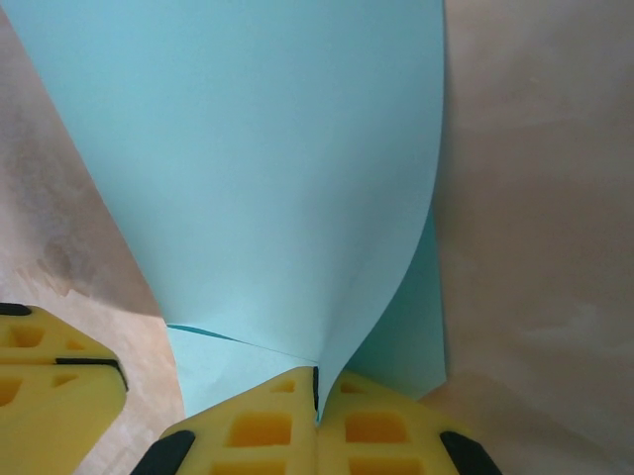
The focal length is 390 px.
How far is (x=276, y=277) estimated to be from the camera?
97mm

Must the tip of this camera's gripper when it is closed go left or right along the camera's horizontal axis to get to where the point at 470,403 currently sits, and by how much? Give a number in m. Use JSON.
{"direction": "right", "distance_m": 0.031}

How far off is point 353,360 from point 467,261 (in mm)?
38

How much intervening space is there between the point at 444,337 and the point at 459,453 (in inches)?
0.94

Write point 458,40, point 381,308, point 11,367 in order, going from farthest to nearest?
point 11,367 > point 381,308 > point 458,40

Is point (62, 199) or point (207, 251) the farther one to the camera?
point (62, 199)

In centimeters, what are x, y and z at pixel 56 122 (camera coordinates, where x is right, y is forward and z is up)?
(-8.8, 13.1, 4.1)

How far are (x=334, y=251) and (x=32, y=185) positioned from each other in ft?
0.484

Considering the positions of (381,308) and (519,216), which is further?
(381,308)

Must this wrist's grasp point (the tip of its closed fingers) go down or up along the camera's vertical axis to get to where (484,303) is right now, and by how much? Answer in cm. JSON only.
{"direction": "up", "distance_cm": 2.4}

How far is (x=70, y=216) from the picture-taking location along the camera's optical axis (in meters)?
0.151

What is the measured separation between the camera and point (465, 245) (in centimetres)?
6.8

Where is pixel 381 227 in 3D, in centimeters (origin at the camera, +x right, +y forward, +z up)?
(1.2, 7.5, 0.3)

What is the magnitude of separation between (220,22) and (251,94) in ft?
0.050

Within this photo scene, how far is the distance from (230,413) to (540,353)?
55 mm

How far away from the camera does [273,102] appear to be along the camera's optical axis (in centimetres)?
7.7

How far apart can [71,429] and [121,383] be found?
1.7cm

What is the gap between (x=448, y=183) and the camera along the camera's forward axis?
65 mm

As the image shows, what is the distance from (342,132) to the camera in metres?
0.072

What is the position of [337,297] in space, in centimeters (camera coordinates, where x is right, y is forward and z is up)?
(0.5, 8.8, -1.2)

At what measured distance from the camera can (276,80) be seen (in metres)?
0.075

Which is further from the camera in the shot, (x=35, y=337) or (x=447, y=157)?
(x=35, y=337)

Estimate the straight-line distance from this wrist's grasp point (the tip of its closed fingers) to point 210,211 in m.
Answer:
0.052

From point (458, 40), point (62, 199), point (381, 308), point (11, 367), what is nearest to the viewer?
point (458, 40)

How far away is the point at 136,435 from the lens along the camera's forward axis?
20.4 cm

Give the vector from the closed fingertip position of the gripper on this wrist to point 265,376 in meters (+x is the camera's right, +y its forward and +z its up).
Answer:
(-0.016, 0.022, -0.005)

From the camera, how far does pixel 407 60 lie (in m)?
0.061
